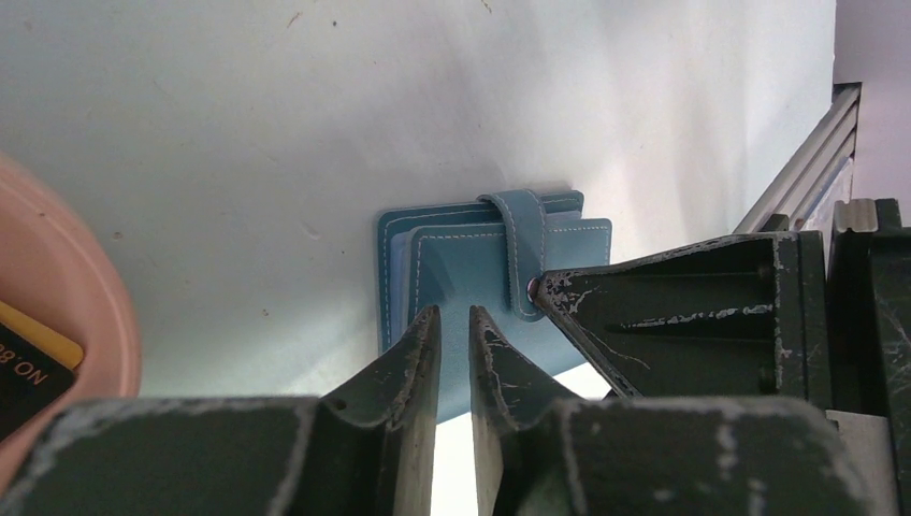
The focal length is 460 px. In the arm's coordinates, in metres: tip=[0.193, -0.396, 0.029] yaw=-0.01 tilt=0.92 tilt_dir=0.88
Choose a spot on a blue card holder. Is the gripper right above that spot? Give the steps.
Blue card holder: pixel (463, 253)
Where the gripper would land: (447, 312)
Error right in the image ≈ 0.007 m
Error up in the image ≈ 0.019 m
Image right, in the arm's axes = (cos(yaw), sin(yaw)) = (cos(-0.01), sin(-0.01)) = (1.000, -0.010)
Image up, in the arm's axes = (-sin(yaw), cos(yaw)) = (0.010, 1.000)
Move = error right × image right + error up × image up = 0.007 × (1.000, -0.010) + 0.019 × (0.010, 1.000) = (0.007, 0.019) m
New position = tip + move = (0.193, -0.396) + (0.007, 0.019) = (0.200, -0.377) m
Length of the move = √(0.007² + 0.019²) = 0.02025 m
Lined up (within 0.02 m)? 0.02025 ≥ 0.02, so no
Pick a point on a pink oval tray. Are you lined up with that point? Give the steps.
Pink oval tray: pixel (61, 285)
Where the gripper would land: (447, 312)
Error right in the image ≈ -0.094 m
Error up in the image ≈ 0.024 m
Image right, in the arm's axes = (cos(yaw), sin(yaw)) = (cos(-0.01), sin(-0.01)) = (1.000, -0.010)
Image up, in the arm's axes = (-sin(yaw), cos(yaw)) = (0.010, 1.000)
Move = error right × image right + error up × image up = -0.094 × (1.000, -0.010) + 0.024 × (0.010, 1.000) = (-0.094, 0.025) m
New position = tip + move = (0.193, -0.396) + (-0.094, 0.025) = (0.099, -0.371) m
Length of the move = √((-0.094)² + 0.025²) = 0.097 m
Lined up (within 0.02 m)? 0.097 ≥ 0.02, so no
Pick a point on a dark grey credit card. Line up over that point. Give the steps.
Dark grey credit card: pixel (35, 378)
Where the gripper would land: (447, 312)
Error right in the image ≈ -0.101 m
Error up in the image ≈ 0.006 m (measured in the arm's xy plane; from this camera angle, the point appears below the landing spot)
Image right, in the arm's axes = (cos(yaw), sin(yaw)) = (cos(-0.01), sin(-0.01)) = (1.000, -0.010)
Image up, in the arm's axes = (-sin(yaw), cos(yaw)) = (0.010, 1.000)
Move = error right × image right + error up × image up = -0.101 × (1.000, -0.010) + 0.006 × (0.010, 1.000) = (-0.101, 0.007) m
New position = tip + move = (0.193, -0.396) + (-0.101, 0.007) = (0.092, -0.389) m
Length of the move = √((-0.101)² + 0.007²) = 0.101 m
Lined up to begin with (within 0.02 m)? 0.101 ≥ 0.02, so no
